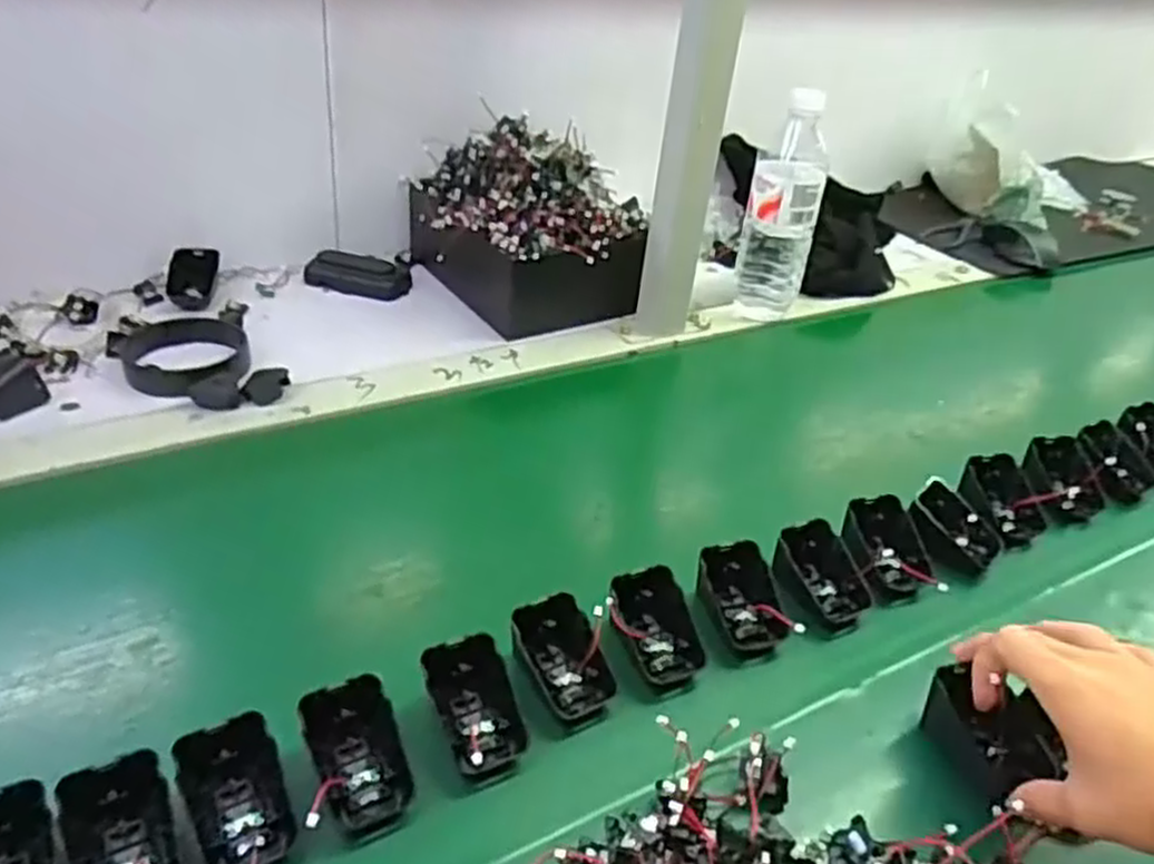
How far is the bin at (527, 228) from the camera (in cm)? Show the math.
Endpoints: (409, 227), (647, 227)
Actual size ≈ 24.3 cm
Size in the image = 647 - 409 = 238 px
Focal length ≈ 870 px
Depth = focal length * actual size / size in the image = 870 * 24.3 / 238 = 88.8 cm
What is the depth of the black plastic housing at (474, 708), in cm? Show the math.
Endpoints: (453, 642), (497, 778)
Actual size ≈ 7.7 cm
Size in the image = sqrt((497 - 453)^2 + (778 - 642)^2) = 143 px
Depth = focal length * actual size / size in the image = 870 * 7.7 / 143 = 46.8 cm
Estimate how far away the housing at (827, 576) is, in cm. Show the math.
Endpoints: (791, 526), (846, 631)
Actual size ≈ 7.9 cm
Size in the image = sqrt((846 - 791)^2 + (631 - 526)^2) = 119 px
Depth = focal length * actual size / size in the image = 870 * 7.9 / 119 = 57.8 cm
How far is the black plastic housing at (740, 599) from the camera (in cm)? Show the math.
Endpoints: (719, 545), (759, 657)
Actual size ≈ 7.6 cm
Size in the image = sqrt((759 - 719)^2 + (657 - 545)^2) = 119 px
Depth = focal length * actual size / size in the image = 870 * 7.6 / 119 = 55.6 cm
